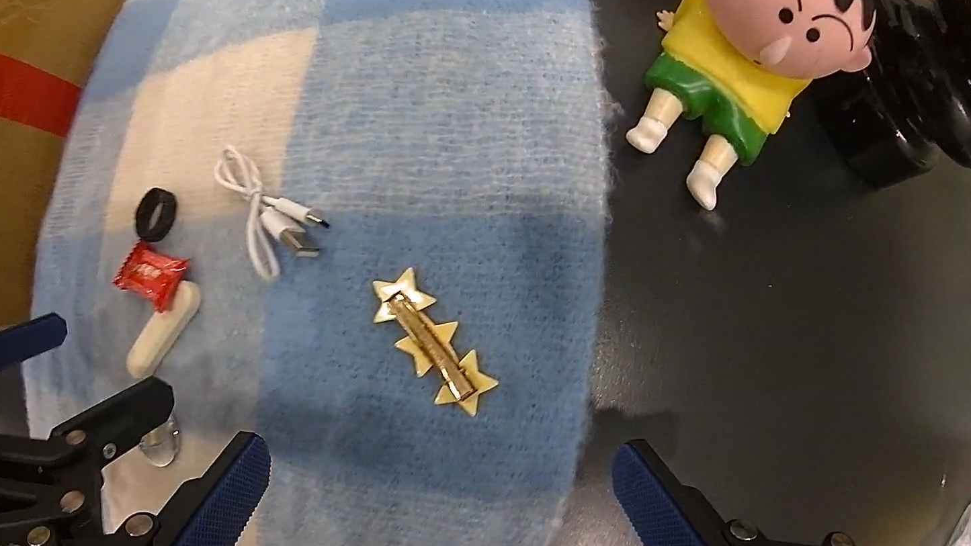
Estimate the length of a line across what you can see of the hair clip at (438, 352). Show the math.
Actual size ~ 5.6 cm
Edge pixels: (385, 281), (478, 404)
Size in the image = sqrt((478 - 385)**2 + (404 - 281)**2) = 154 px
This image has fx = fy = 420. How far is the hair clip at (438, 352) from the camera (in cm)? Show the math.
Depth = focal length * actual size / size in the image = 420 * 5.6 / 154 = 15.3 cm
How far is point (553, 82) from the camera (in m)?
0.14
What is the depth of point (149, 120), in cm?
17.7
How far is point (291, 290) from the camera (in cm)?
16.0
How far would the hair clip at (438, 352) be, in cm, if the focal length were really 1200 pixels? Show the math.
Depth = focal length * actual size / size in the image = 1200 * 5.6 / 154 = 43.6 cm
